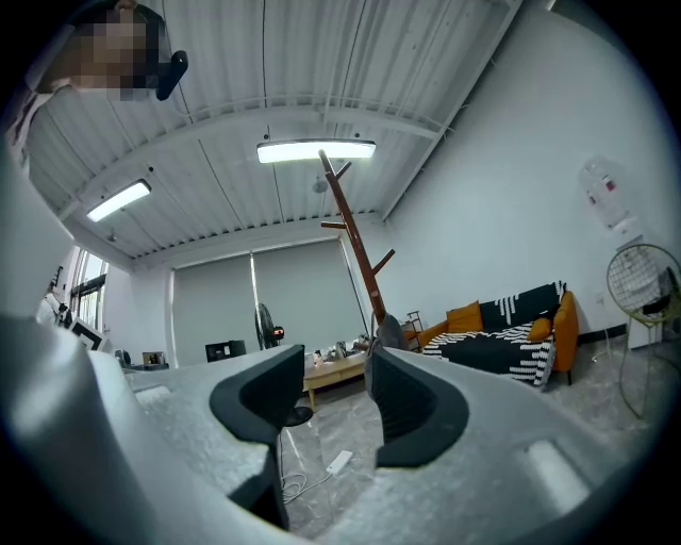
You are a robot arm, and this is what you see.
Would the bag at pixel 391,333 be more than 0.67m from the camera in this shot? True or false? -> false
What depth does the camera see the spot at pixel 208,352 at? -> 1.48m
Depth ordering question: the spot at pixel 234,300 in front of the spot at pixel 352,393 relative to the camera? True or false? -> false
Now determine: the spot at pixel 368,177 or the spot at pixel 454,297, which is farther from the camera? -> the spot at pixel 368,177
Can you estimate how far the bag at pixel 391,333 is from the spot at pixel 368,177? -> 2.48m
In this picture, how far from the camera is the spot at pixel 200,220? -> 1.98m
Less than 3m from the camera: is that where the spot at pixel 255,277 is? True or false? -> true
